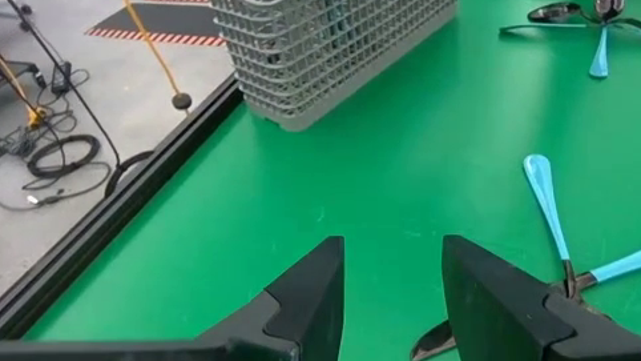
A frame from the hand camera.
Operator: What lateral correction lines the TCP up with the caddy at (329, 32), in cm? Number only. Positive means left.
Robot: 4.1
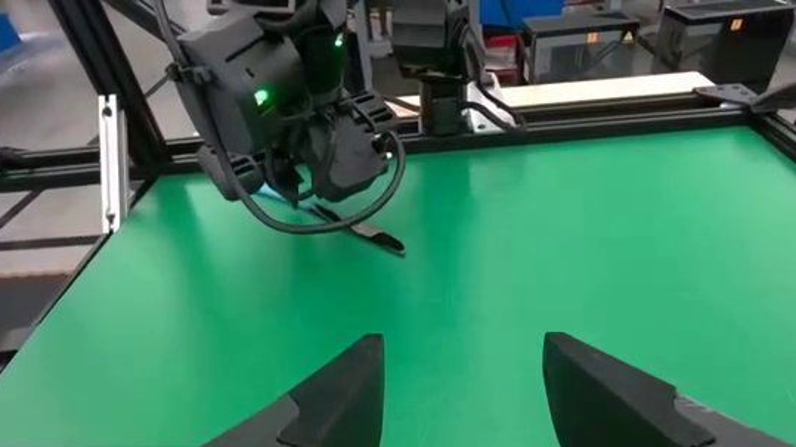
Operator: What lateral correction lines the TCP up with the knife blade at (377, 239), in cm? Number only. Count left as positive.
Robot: 5.1
